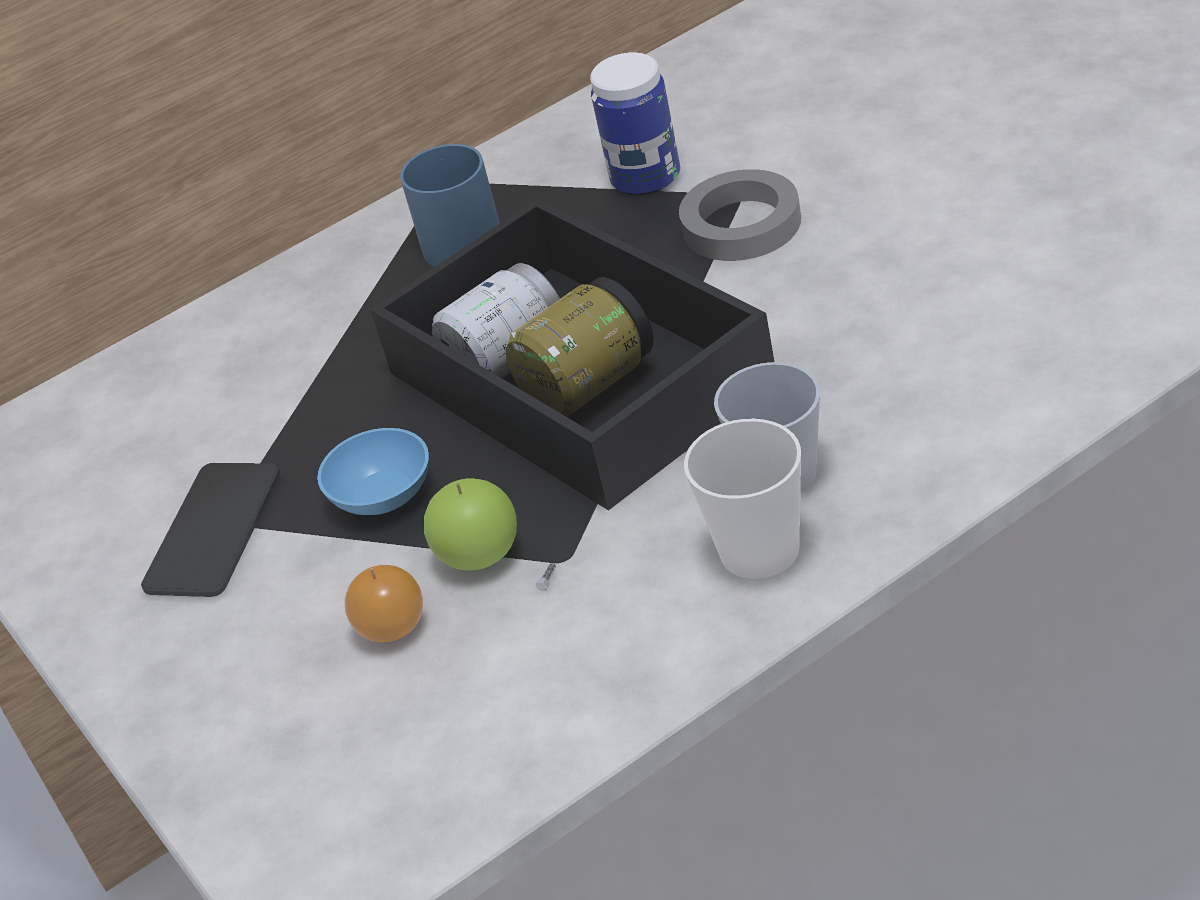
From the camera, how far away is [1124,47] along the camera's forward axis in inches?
80.58

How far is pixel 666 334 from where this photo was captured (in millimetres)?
1831

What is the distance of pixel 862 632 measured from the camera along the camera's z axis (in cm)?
267.1

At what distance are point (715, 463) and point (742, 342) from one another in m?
0.155

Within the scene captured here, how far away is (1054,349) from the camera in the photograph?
5.657ft

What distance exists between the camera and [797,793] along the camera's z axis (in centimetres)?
249.4

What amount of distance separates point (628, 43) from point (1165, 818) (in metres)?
1.105

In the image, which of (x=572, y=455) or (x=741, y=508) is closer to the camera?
(x=741, y=508)

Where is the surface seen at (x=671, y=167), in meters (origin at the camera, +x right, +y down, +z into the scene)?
(0.070, -0.276, 1.997)

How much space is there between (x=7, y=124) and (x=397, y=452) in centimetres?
58.8

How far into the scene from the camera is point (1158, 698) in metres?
2.500

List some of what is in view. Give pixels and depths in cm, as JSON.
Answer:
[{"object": "bolt", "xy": [544, 580], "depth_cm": 161.7}, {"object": "phone", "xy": [211, 530], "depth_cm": 173.7}]

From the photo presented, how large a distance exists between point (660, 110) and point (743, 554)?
56.3 centimetres

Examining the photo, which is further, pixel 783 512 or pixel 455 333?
pixel 455 333

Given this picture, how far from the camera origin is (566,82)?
241.1 cm

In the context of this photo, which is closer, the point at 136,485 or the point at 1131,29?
the point at 136,485

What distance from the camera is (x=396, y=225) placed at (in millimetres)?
2051

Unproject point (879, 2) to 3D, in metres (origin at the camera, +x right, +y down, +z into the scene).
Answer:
(0.301, -0.481, 2.200)
